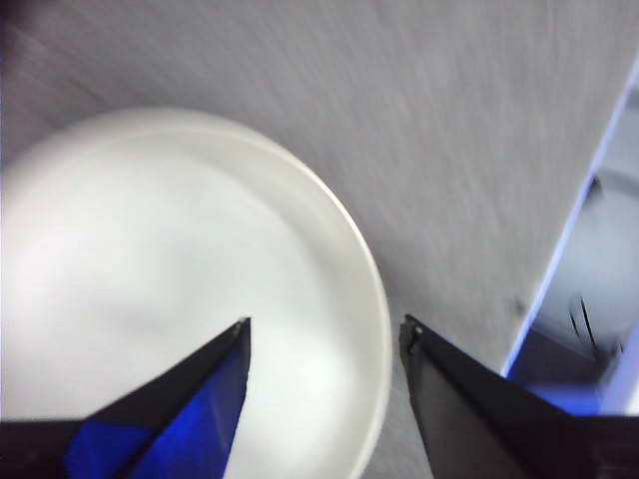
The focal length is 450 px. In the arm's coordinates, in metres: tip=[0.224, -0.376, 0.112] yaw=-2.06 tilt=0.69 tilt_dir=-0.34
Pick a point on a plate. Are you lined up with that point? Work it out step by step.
Plate: at (158, 227)
Going straight down, the gripper lands at: (347, 352)
Gap right in the image ≈ -0.095 m
Gap up in the image ≈ 0.063 m
Image right, in the arm's axes = (cos(yaw), sin(yaw)) = (cos(-2.06), sin(-2.06)) = (-0.470, -0.883)
Image up, in the arm's axes = (-sin(yaw), cos(yaw)) = (0.883, -0.470)
Move = gap right * image right + gap up * image up = -0.095 * (-0.470, -0.883) + 0.063 * (0.883, -0.470) = (0.100, 0.054) m
Target = tip + move = (0.224, -0.376) + (0.100, 0.054) = (0.324, -0.322) m
Distance to move = sqrt(0.100^2 + 0.054^2) = 0.114 m
Lined up (within 0.02 m)? 0.114 >= 0.02, so no
